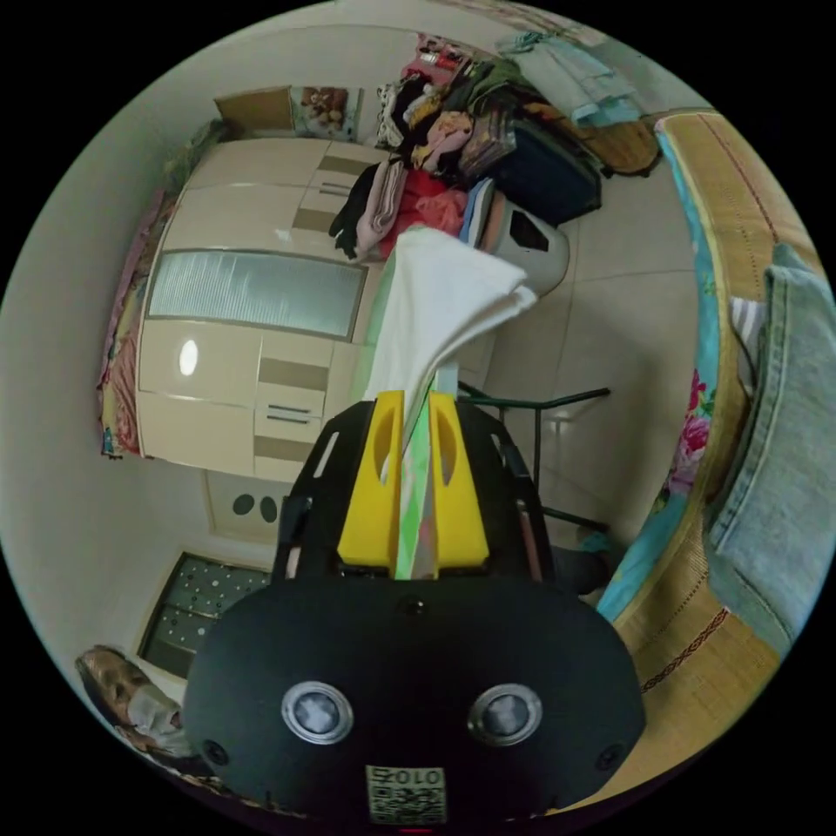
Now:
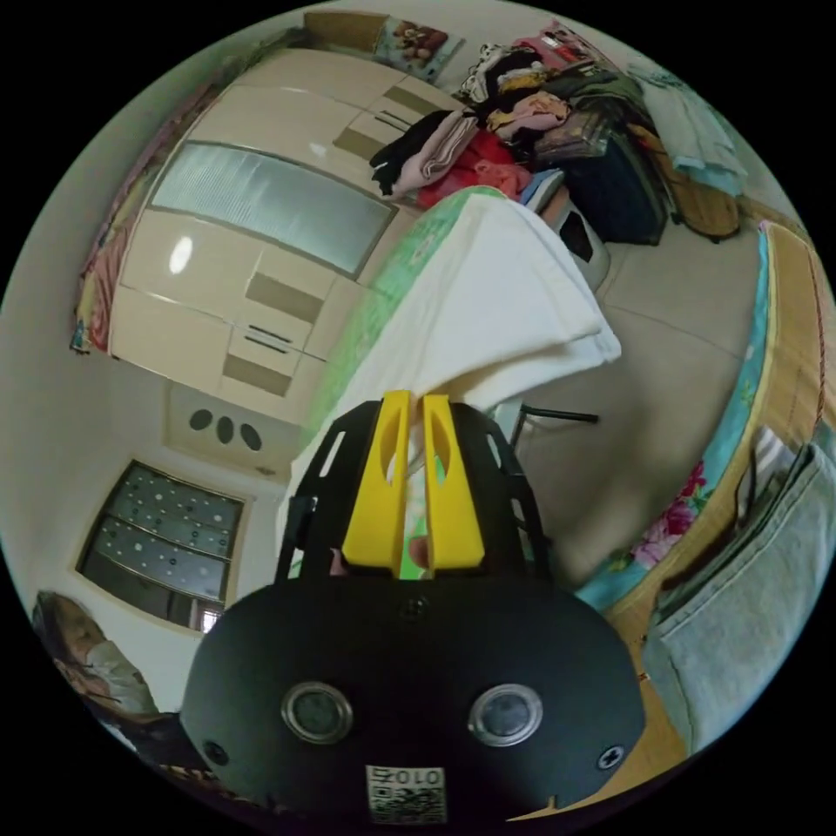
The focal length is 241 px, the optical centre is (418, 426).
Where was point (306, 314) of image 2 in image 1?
[317, 384]
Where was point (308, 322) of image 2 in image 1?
[320, 390]
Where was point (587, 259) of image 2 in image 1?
[545, 248]
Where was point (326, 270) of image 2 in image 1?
[323, 340]
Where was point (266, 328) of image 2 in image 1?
[285, 405]
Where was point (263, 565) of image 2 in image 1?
hidden
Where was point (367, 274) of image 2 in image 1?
[359, 333]
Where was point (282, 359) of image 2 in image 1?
[305, 429]
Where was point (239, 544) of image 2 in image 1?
hidden
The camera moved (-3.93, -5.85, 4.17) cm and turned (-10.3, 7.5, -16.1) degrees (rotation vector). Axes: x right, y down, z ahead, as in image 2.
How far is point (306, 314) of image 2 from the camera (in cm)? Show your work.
In image 1: (317, 384)
Lens distortion: too large to triangulate
Estimated depth: about 117.9 cm
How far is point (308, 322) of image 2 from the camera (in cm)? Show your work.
In image 1: (320, 390)
Lens distortion: too large to triangulate
Estimated depth: about 120.5 cm
